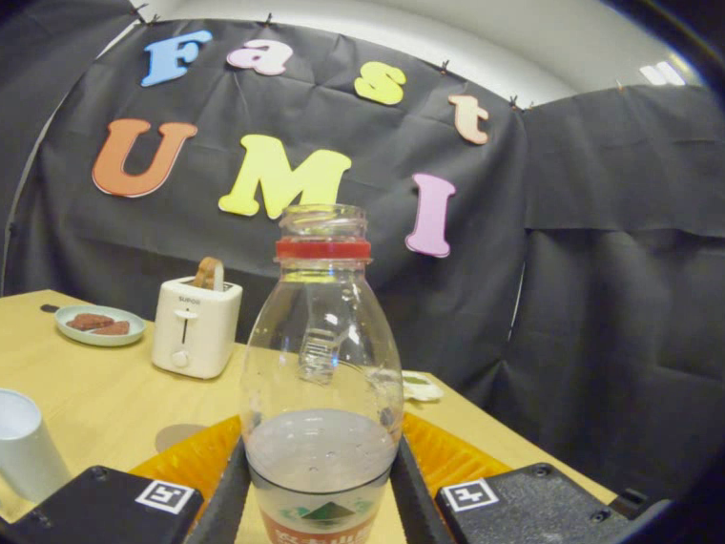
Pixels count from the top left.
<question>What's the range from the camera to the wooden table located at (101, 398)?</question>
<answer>~24.7 cm</answer>
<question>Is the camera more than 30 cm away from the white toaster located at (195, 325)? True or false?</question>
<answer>True</answer>
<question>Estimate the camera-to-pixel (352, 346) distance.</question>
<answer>~9.1 cm</answer>
